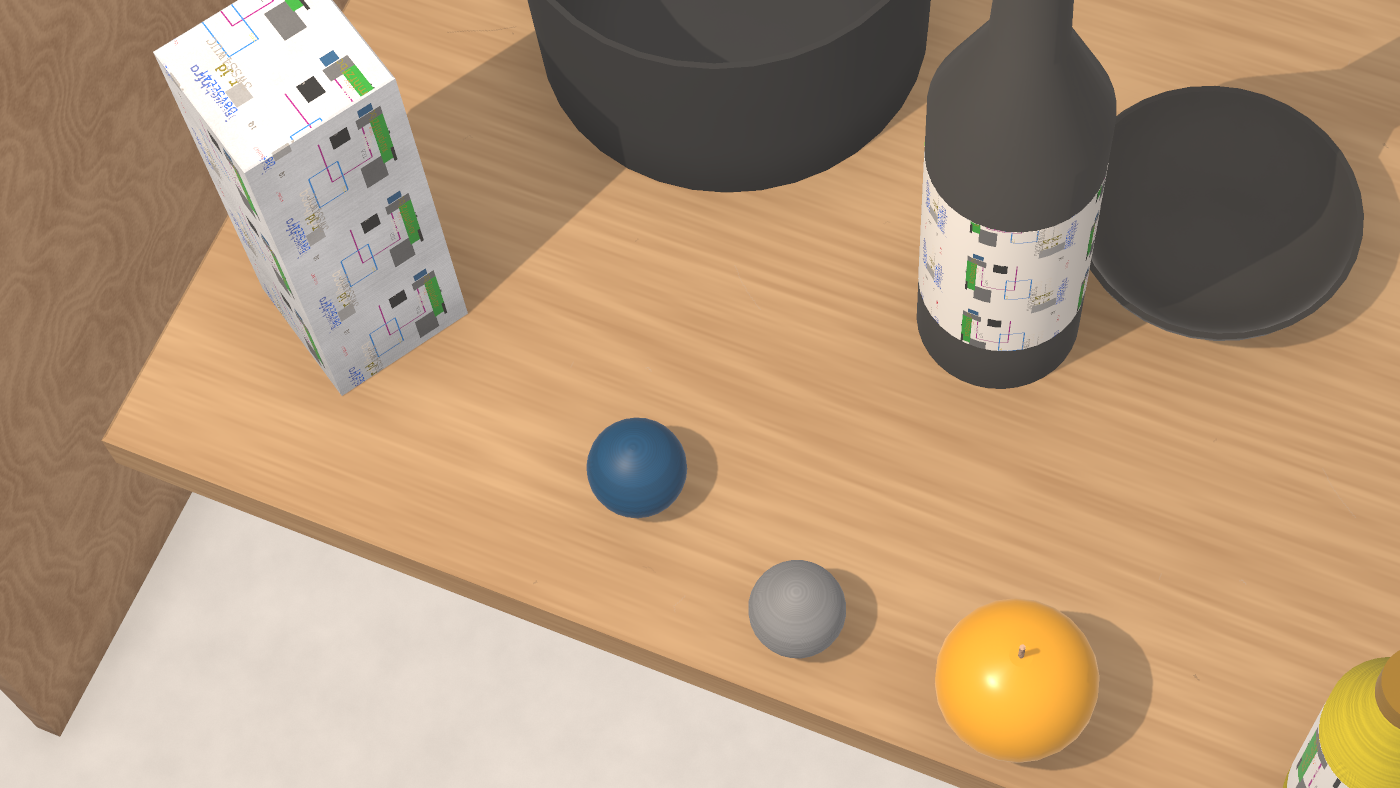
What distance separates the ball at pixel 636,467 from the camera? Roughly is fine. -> The distance from the camera to the ball at pixel 636,467 is 1.11 m.
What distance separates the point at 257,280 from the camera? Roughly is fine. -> The distance from the camera to the point at 257,280 is 1.21 m.
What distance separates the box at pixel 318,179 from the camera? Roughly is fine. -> The distance from the camera to the box at pixel 318,179 is 1.02 m.
